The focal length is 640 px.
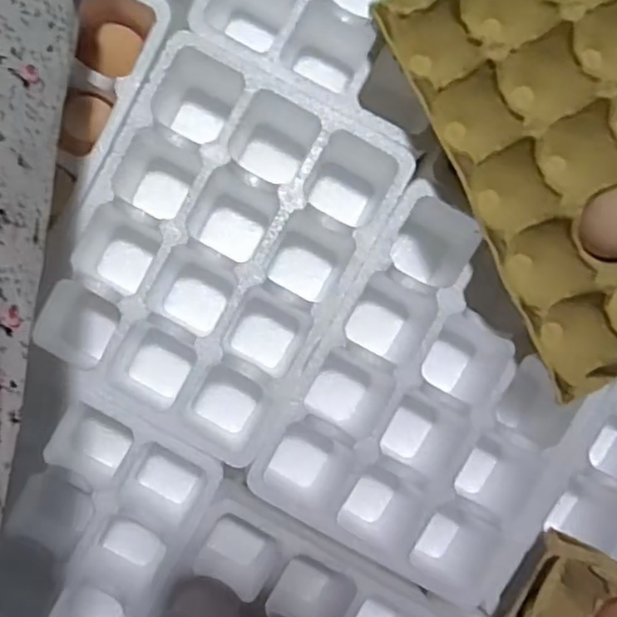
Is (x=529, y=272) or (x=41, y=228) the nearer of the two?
(x=41, y=228)

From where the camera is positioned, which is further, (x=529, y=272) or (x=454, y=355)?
(x=454, y=355)

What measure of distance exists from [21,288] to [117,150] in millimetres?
175

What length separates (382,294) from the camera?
1.674 feet

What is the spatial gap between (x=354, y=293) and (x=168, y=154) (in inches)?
7.24

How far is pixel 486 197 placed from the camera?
0.45m

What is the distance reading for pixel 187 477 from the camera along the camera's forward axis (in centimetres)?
48.7

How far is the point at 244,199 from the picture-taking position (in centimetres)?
50.0

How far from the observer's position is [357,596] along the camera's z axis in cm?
43.0

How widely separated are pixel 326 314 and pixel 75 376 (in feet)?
0.58

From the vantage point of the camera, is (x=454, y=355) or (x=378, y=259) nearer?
(x=378, y=259)

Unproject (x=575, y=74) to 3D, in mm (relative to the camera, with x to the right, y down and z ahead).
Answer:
(160, -141, 435)

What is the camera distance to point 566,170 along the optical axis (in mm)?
454

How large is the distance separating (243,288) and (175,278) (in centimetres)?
8.1

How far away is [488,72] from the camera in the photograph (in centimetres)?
41.9

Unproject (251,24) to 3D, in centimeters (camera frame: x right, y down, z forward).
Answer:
(-4.7, -21.6, 51.3)

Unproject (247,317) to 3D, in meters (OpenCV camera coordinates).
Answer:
(-0.049, 0.008, 0.497)

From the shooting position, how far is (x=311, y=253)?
498mm

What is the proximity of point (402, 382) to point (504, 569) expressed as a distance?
149mm

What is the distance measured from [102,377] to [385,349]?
21.4cm

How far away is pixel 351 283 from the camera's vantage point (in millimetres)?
439

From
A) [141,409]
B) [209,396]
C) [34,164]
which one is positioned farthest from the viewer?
[209,396]

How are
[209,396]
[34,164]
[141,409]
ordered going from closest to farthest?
[34,164], [141,409], [209,396]
